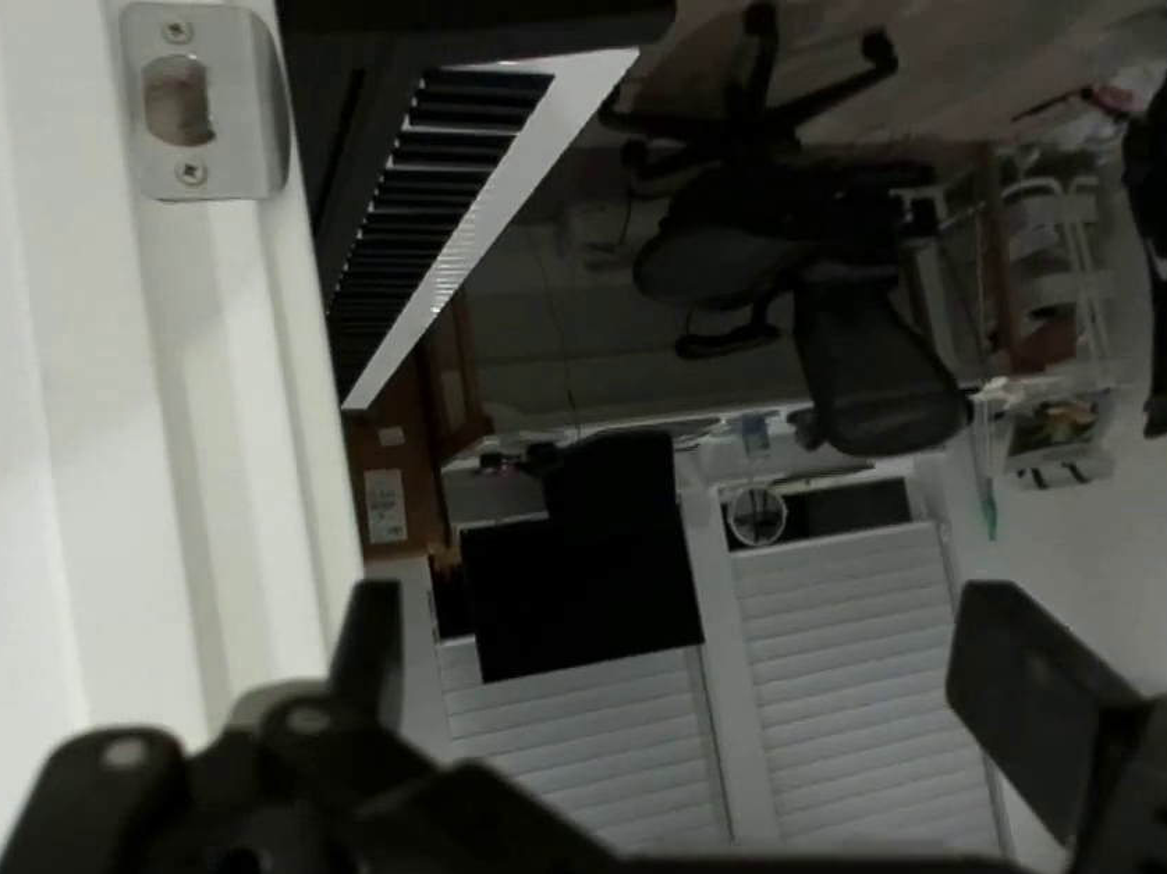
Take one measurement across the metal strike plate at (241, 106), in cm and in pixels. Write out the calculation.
Actual span ≈ 4.3 cm
Edges: (127, 105), (285, 94)
Span in the image = √((285 − 127)² + (105 − 94)²) = 158 px
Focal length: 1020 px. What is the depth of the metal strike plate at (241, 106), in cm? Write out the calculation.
Depth = focal length × actual span / span in the image = 1020 × 4.3 / 158 = 27.8 cm
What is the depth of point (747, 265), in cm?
255.3
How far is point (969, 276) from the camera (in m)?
2.998
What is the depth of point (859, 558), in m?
3.850
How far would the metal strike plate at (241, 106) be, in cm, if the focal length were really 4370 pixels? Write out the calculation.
Depth = focal length × actual span / span in the image = 4370 × 4.3 / 158 = 118.9 cm
